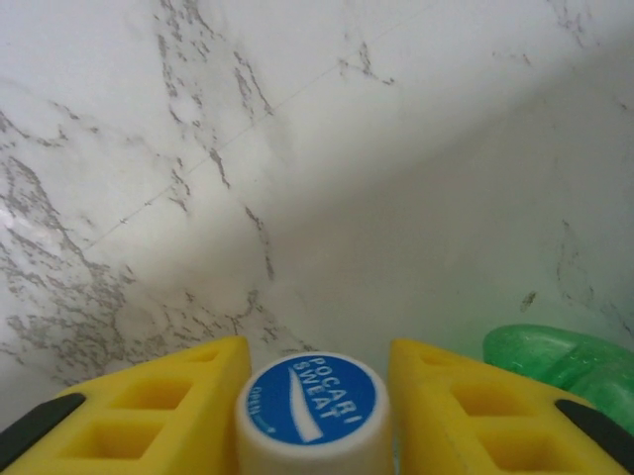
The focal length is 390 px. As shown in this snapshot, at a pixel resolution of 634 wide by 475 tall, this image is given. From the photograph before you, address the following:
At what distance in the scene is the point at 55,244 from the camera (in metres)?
0.08

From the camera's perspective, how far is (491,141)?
0.11m

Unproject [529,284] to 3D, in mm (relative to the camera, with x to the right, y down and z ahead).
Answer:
(69, 16, 124)

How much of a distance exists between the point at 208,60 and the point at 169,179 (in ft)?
0.09

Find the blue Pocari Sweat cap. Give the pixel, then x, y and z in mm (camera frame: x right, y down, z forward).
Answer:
[315,406], at (0, 31, 70)

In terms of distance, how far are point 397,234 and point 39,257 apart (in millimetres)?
86

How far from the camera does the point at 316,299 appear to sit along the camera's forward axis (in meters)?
0.10

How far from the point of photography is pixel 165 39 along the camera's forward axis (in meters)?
0.08

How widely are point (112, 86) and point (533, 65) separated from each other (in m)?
0.10

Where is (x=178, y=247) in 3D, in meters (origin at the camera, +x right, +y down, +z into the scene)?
(-0.032, 0.003, 0.091)

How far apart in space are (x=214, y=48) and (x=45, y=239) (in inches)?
2.16

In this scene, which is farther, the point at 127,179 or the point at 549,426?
the point at 127,179

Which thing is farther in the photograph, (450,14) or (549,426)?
(450,14)

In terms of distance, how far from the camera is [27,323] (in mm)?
87

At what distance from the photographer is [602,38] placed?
0.11 meters

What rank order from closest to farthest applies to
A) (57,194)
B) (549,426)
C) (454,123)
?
1. (549,426)
2. (57,194)
3. (454,123)

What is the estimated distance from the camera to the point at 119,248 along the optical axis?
0.288 ft

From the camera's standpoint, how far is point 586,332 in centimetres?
13.8
